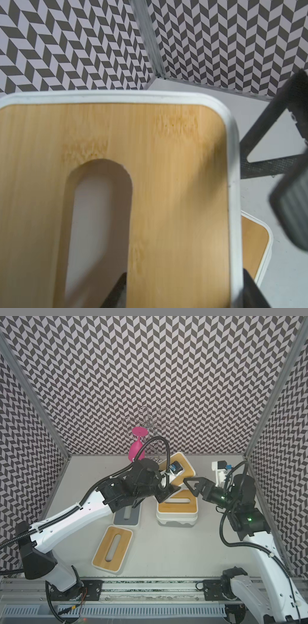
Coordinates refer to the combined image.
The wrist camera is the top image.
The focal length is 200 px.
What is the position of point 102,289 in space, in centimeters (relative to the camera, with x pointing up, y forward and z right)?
(-6.1, 9.7, -2.5)

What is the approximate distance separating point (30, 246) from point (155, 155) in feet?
0.223

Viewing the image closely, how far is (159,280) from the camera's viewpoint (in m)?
0.084

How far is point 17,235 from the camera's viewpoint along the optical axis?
9.3 centimetres

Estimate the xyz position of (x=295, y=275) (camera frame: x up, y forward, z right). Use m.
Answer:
(-0.189, 0.311, 0.235)

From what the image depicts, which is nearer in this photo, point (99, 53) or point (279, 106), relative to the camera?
point (279, 106)

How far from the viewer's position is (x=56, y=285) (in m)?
0.089

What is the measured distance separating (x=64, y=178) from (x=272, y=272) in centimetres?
37.5

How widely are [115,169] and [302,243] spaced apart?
0.262 feet

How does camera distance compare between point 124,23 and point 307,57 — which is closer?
point 307,57

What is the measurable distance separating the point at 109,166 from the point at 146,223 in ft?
0.104

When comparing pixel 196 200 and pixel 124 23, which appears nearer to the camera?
pixel 196 200

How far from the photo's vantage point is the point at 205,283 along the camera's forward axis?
0.268ft

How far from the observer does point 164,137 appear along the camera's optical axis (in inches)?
3.78

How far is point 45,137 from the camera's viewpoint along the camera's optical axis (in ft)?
0.339

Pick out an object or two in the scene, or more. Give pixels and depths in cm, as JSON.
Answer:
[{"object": "raised bamboo-lidded box", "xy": [147, 145], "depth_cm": 9.6}]

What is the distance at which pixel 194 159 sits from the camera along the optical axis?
0.092 m

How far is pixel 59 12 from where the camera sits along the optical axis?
448mm
